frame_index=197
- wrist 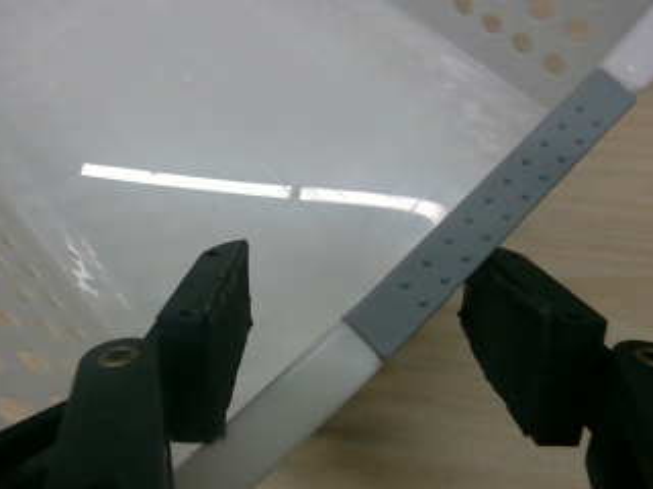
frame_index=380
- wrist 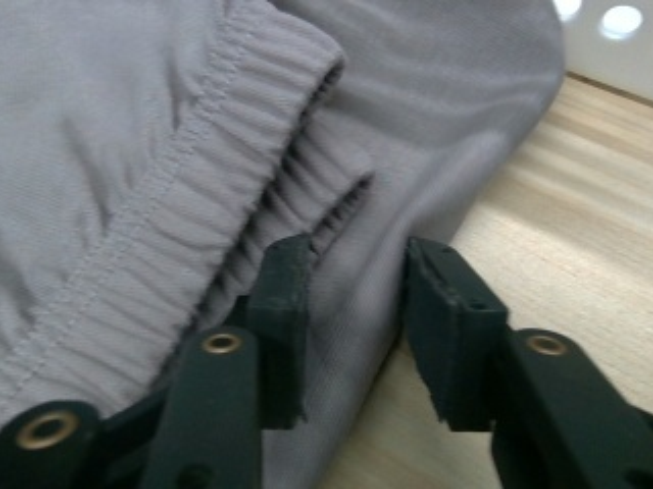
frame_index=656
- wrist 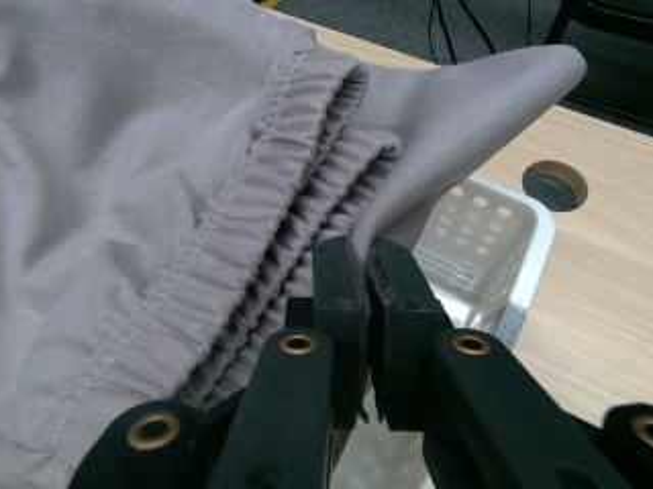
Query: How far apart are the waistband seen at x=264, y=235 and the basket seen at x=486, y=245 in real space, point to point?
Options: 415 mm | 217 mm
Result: 217 mm
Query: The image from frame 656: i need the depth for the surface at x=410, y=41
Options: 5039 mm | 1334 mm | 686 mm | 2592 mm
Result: 1334 mm
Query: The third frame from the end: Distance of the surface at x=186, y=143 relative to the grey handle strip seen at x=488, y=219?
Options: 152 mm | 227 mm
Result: 152 mm
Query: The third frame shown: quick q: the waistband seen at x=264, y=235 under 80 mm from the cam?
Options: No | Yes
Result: No
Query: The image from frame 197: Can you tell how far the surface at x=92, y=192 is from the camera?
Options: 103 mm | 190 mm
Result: 190 mm
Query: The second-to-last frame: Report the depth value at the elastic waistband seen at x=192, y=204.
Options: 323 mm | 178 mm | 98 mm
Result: 98 mm
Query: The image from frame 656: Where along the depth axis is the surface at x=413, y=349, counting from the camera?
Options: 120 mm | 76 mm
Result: 76 mm
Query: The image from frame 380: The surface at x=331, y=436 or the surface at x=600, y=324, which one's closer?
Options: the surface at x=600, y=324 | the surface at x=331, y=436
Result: the surface at x=331, y=436
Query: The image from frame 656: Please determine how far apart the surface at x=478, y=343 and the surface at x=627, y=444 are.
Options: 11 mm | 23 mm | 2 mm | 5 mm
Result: 23 mm
